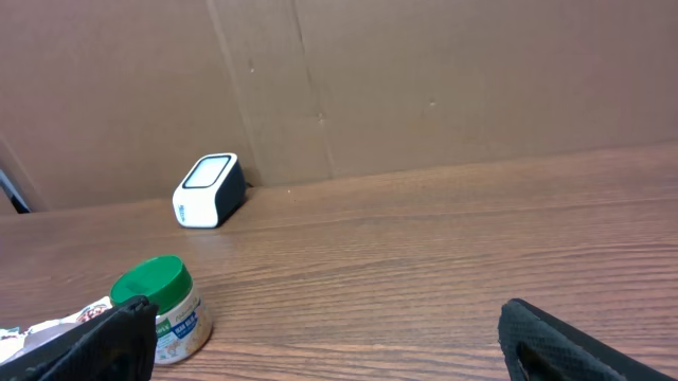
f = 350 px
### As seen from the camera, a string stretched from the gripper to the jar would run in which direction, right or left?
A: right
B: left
B: left

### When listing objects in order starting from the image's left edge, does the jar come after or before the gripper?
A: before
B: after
A: before

